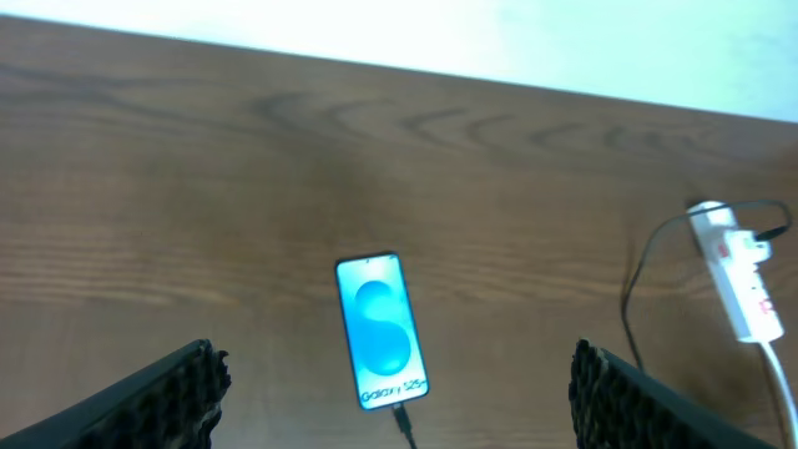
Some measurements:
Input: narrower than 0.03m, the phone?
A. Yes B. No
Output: B. No
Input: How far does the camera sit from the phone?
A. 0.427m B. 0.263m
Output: A. 0.427m
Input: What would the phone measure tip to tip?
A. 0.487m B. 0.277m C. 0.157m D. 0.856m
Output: C. 0.157m
